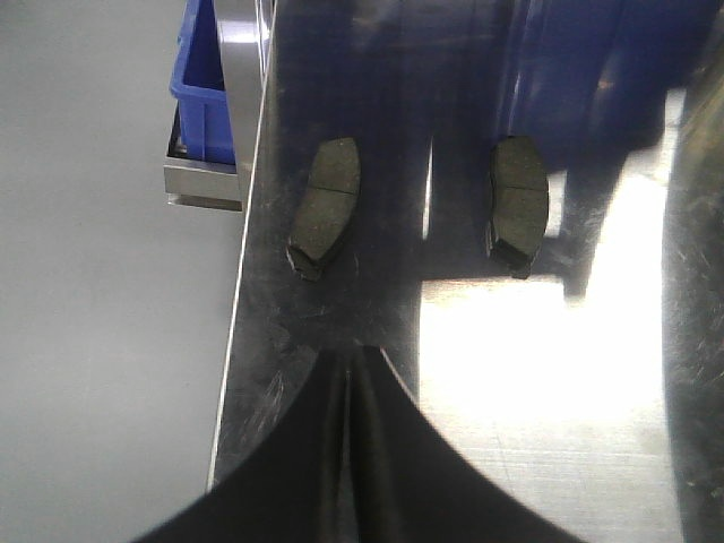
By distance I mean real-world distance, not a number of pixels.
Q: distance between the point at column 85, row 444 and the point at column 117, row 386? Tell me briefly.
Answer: About 10.4 centimetres.
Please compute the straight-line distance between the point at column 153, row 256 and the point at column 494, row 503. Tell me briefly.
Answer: Somewhere around 110.0 centimetres.
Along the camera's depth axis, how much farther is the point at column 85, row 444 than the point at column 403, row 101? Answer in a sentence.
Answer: It's 50.7 centimetres farther away.
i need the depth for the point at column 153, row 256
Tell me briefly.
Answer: 109.3 centimetres or so.
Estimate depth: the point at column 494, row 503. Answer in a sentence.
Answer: I'd estimate 6.6 centimetres.
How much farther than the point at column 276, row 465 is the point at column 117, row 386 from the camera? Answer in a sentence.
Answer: The point at column 117, row 386 is farther by 90.3 centimetres.
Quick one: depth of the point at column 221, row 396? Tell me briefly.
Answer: 28.7 centimetres or so.
